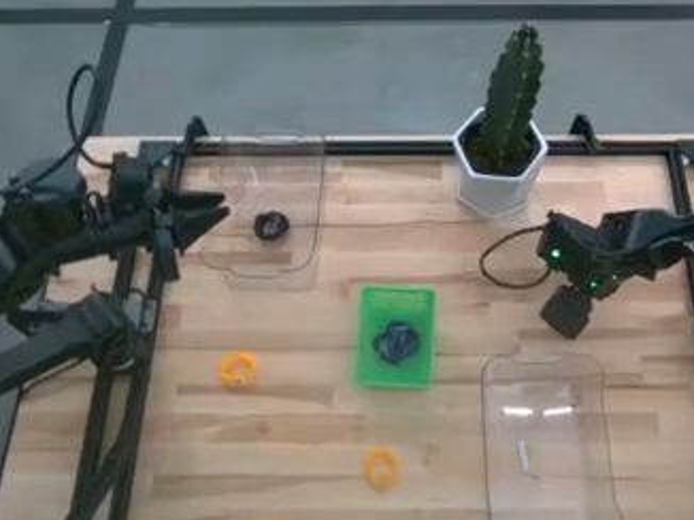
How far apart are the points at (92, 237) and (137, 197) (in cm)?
6.8
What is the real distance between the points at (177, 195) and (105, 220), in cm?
9.6
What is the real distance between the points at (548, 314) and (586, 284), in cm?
6.9
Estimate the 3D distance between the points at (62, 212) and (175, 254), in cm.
12.1
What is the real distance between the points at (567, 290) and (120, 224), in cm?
62.4
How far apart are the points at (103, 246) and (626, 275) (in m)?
0.646
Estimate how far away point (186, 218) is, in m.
0.786
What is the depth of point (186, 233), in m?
0.754
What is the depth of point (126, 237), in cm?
78.5
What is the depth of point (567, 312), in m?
0.975
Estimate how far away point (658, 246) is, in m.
0.800
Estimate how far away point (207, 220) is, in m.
0.828
